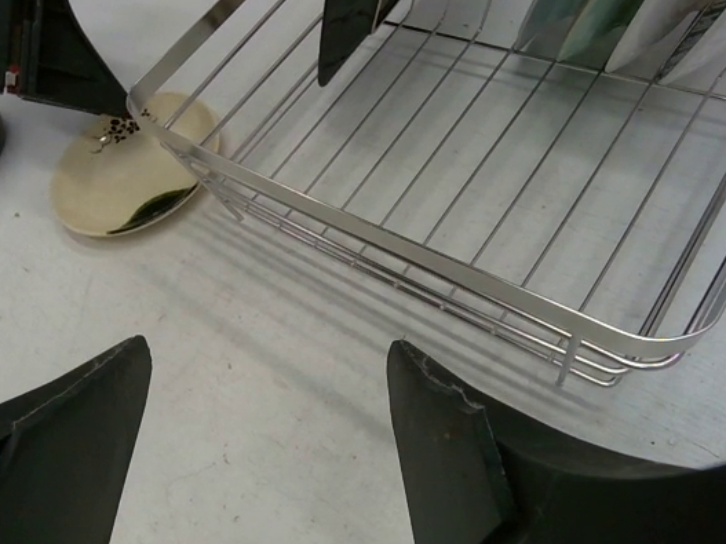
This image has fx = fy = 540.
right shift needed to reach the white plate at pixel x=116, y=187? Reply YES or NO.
NO
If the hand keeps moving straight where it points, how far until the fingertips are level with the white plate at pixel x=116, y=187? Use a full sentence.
The remaining forward travel before the fingers are even with the white plate at pixel x=116, y=187 is 10.7 in.
